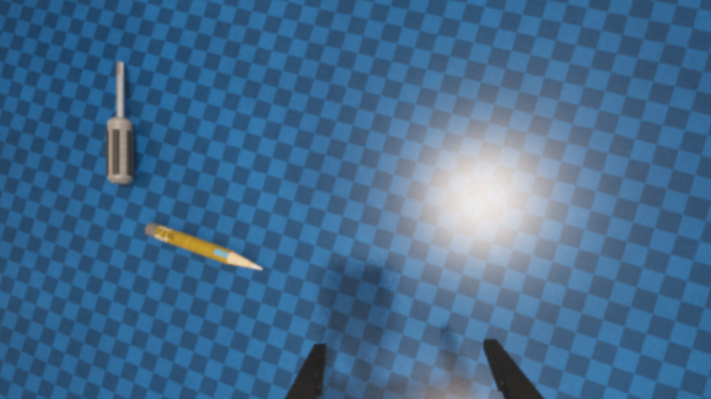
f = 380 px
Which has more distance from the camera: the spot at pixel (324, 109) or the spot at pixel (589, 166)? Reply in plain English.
Of the pair the spot at pixel (589, 166) and the spot at pixel (324, 109), the one farther out is the spot at pixel (324, 109).
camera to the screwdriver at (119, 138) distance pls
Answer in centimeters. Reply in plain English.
Seen from the camera, the screwdriver at (119, 138) lies at a depth of 28.1 centimetres.
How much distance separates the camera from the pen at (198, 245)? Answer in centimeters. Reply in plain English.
The photo places the pen at (198, 245) at a depth of 26.7 centimetres.
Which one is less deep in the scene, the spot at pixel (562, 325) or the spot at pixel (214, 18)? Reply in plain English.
Between the spot at pixel (562, 325) and the spot at pixel (214, 18), the one closer to the camera is the spot at pixel (562, 325).
